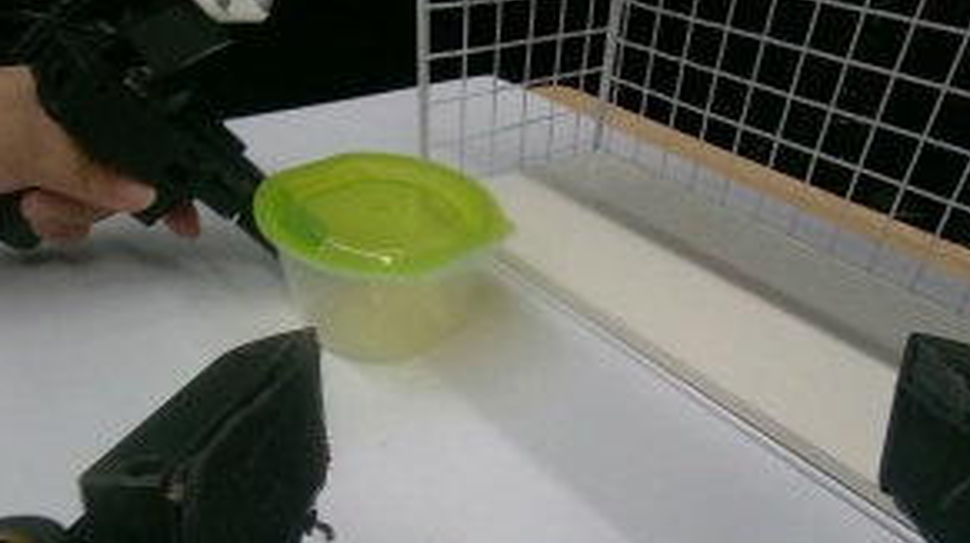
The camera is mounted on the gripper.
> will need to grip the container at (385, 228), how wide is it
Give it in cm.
About 10.2 centimeters.
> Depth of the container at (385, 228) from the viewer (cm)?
About 36.5 centimeters.
